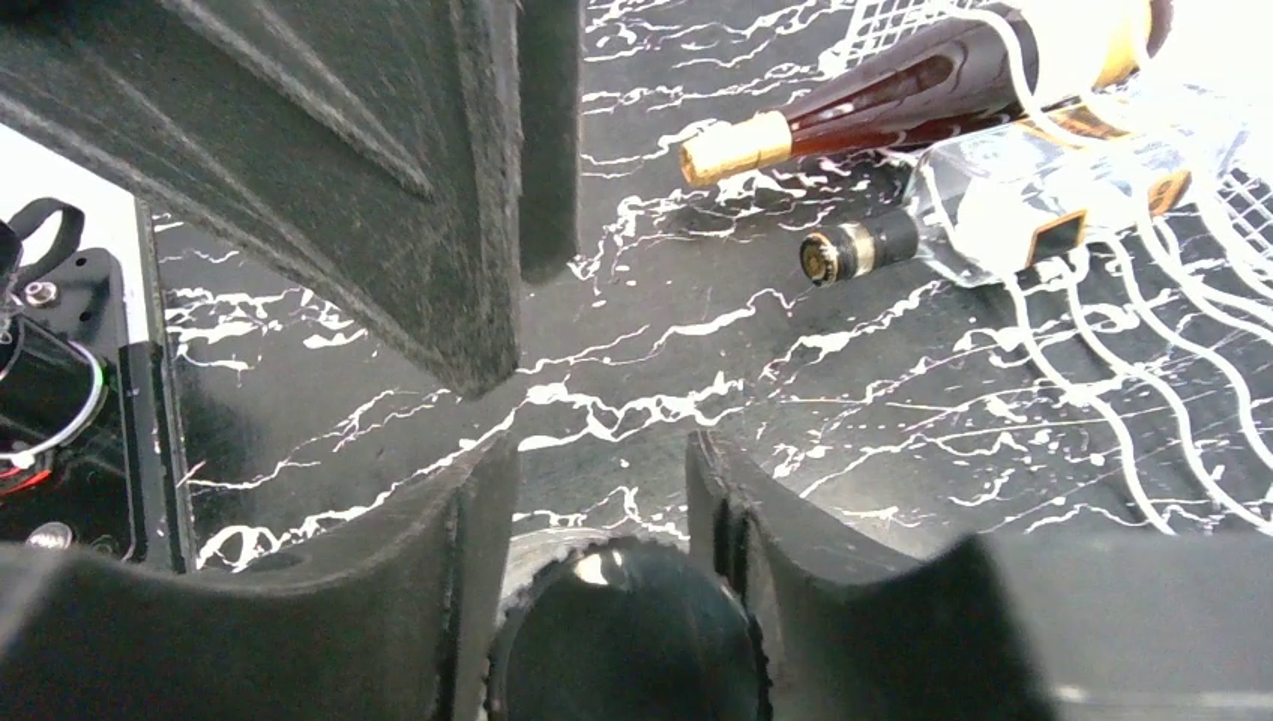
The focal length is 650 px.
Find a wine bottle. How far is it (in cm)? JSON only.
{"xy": [1023, 199], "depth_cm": 33.7}
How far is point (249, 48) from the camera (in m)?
0.07
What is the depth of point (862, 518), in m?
0.33
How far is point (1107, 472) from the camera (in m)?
0.34
